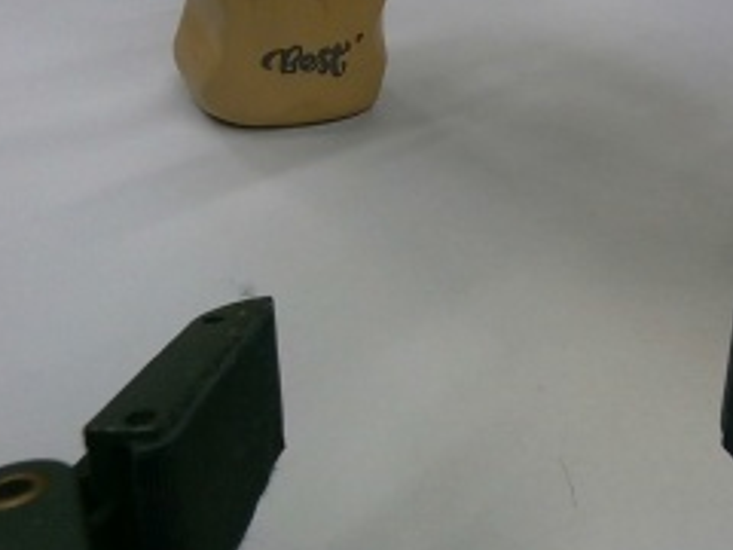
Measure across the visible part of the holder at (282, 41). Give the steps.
Physical span ≈ 7.6 cm
Opposite edges: (178, 25), (383, 25)
Apparent span = 383 − 178 = 205 px
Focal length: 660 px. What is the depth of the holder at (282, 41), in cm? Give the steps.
Distance from the camera = focal length × physical span / apparent span = 660 × 7.6 / 205 = 24.5 cm
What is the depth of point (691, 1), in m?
0.449
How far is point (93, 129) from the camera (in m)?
0.247
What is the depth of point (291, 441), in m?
0.174
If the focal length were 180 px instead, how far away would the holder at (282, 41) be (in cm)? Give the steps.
Distance from the camera = focal length × physical span / apparent span = 180 × 7.6 / 205 = 6.7 cm
